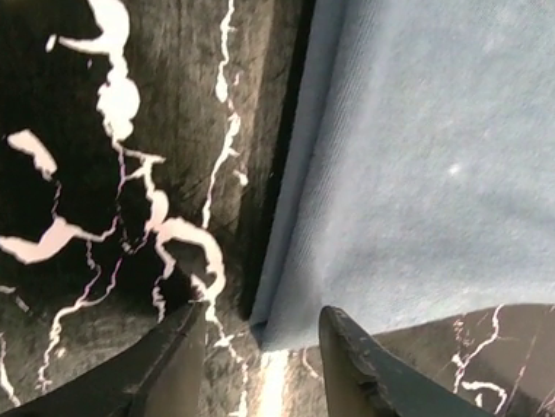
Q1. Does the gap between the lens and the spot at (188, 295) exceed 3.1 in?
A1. Yes

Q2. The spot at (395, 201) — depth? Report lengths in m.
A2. Roughly 0.155 m

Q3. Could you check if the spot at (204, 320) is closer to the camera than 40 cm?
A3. Yes

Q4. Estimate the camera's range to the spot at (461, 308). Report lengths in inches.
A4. Roughly 7.3 in

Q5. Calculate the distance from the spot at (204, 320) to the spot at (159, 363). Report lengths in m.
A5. Roughly 0.050 m

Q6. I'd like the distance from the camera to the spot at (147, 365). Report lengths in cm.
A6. Roughly 9.7 cm

